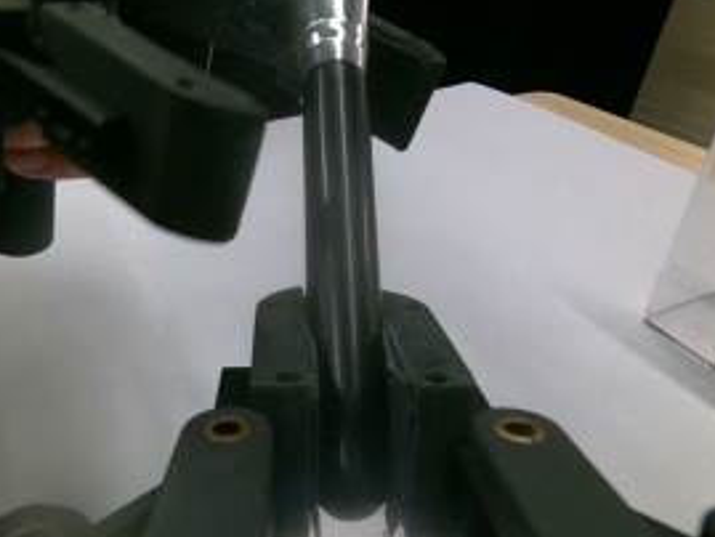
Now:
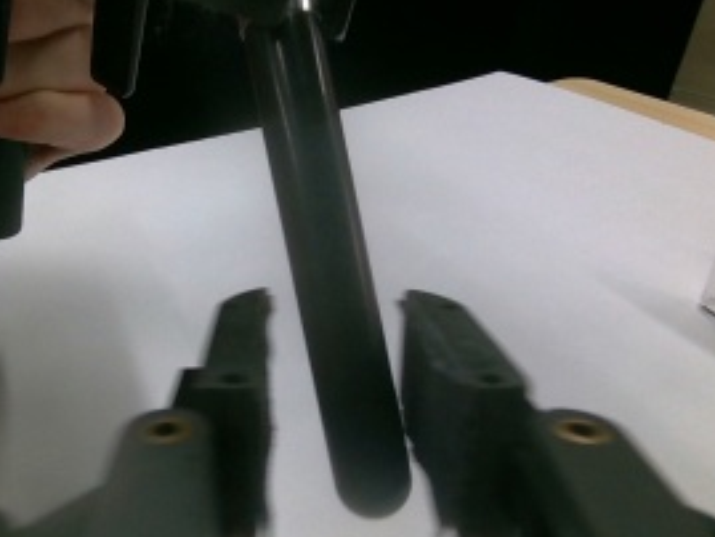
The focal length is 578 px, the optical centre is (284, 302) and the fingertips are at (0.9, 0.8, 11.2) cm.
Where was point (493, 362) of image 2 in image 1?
[442, 362]
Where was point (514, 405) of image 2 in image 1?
[459, 404]
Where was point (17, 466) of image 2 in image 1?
out of view
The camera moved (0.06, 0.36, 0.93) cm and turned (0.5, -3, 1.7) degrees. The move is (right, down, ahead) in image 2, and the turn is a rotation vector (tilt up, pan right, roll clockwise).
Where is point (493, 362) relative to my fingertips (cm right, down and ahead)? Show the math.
Same point in image 1: (442, 362)
Lens distortion: small
Without the rotation = (442, 362) rotated by (-0.5, 3, -1.7) degrees = (477, 363)
Disparity in x = 477 - 493 = -16 px
Pixels from centre = 477 - 284 = 193 px
Depth = (focal length · move right - pixels from centre · move ahead) / disparity = (578 · 0.06 - 193 · 0.93) / (-16) = (34.68 - 179.49) / (-16) = -144.81 / (-16) = 9.1 cm
Right of the camera = (x - centre x) · depth / focal length = (493 - 284) · 9.1 / 578 = 3.3 cm
Down from the camera = (y - centre y) · depth / focal length = (362 - 302) · 9.1 / 578 = 0.9 cm
Offset = (right, down, depth) - fingertips = (3.3, 0.9, 9.1) - (0.9, 0.8, 11.2) = (2.4, 0.1, -2.1) cm
If I closed now, would that point be between the fingertips? maybe
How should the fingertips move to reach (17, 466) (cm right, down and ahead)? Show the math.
Same point in image 1: out of view, so can't triangulate
Depth by eye ≈ 23.3 cm
Right of the camera = (x - centre x) · depth / focal length = (17 - 284) · 23.3 / 578 = -10.8 cm
Down from the camera = (y - centre y) · depth / focal length = (466 - 302) · 23.3 / 578 = 6.6 cm
Offset = (right, down, depth) - fingertips = (-10.8, 6.6, 23.3) - (0.9, 0.8, 11.2) = (-11.7, 5.8, 12.1) cm
If I closed now, would that point be between the fingertips? no
